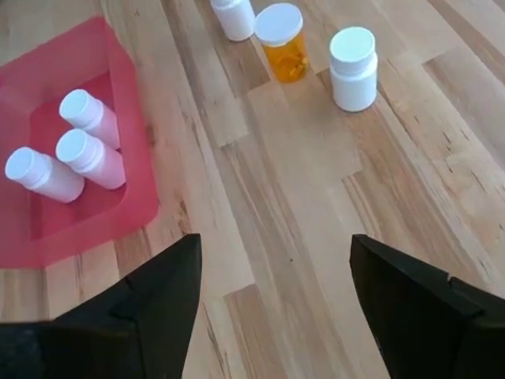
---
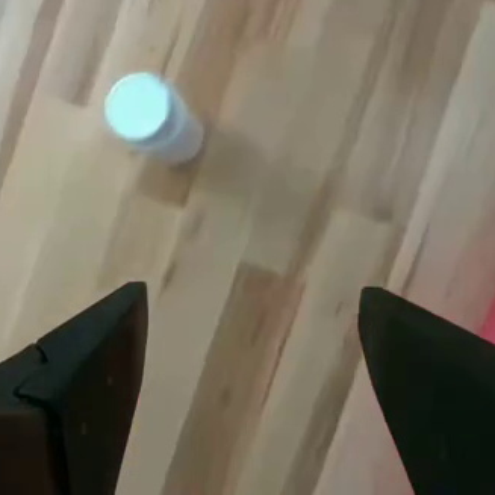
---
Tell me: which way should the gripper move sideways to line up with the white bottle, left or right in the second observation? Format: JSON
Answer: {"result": "left"}
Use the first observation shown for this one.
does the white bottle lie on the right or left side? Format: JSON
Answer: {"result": "left"}
